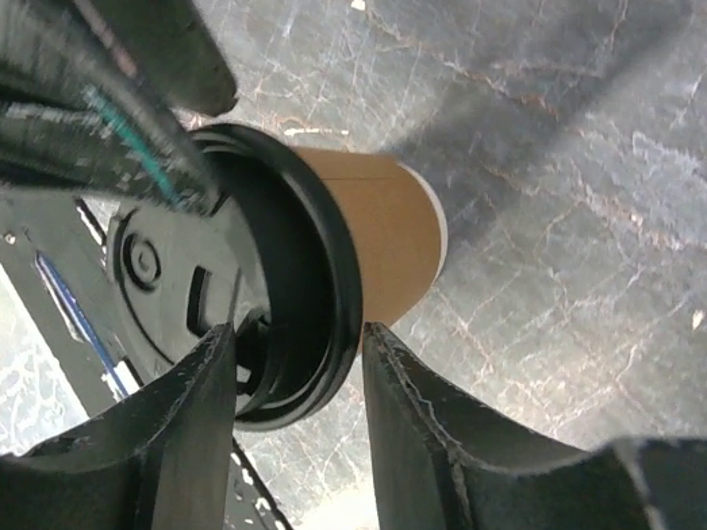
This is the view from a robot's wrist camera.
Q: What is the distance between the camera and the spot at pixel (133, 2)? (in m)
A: The spot at pixel (133, 2) sits about 0.138 meters away.
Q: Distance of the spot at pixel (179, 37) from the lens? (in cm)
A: Looks like 14.6 centimeters.
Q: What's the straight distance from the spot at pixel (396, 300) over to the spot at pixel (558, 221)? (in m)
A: Best guess: 0.066 meters.
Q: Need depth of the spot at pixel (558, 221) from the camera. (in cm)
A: Depth: 20.6 centimeters.
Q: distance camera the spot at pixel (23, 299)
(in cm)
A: That's 41.7 centimeters.
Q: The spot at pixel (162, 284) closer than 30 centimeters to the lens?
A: yes
